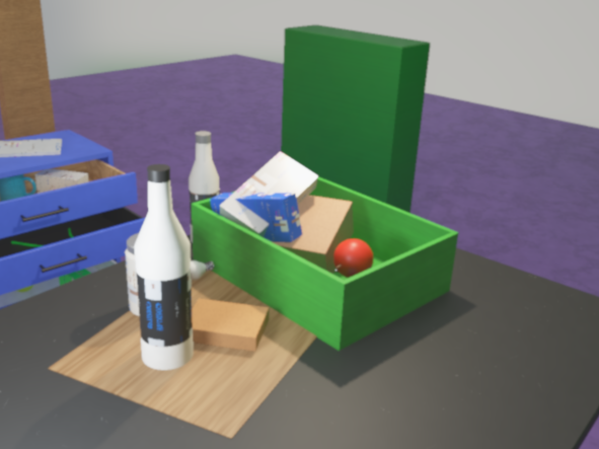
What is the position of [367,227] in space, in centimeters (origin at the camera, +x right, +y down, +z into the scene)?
(13.8, 0.6, 132.7)

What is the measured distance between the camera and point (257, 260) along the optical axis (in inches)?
44.60

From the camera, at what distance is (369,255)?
114.0 centimetres

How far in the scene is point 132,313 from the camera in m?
1.106

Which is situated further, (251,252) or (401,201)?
(401,201)

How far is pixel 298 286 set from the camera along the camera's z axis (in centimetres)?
106.7

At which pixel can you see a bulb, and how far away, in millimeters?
(200, 269), 1204 millimeters

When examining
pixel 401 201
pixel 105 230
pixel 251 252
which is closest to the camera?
pixel 251 252

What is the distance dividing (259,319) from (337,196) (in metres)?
0.406

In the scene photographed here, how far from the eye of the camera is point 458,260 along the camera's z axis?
1337 millimetres

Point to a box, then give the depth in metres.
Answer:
(228,324), 1.038 metres

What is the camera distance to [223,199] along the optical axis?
122.5 centimetres

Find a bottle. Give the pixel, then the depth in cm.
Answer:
[163,279], 90.8 cm

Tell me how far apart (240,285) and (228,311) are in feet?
0.403

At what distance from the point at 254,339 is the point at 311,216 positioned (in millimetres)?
319

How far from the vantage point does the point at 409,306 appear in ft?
3.737

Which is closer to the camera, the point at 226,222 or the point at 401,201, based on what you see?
the point at 226,222

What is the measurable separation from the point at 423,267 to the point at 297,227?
237 millimetres

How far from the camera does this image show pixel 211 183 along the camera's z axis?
4.272ft

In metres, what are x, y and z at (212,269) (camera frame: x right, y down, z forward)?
(-0.163, 0.084, 1.232)
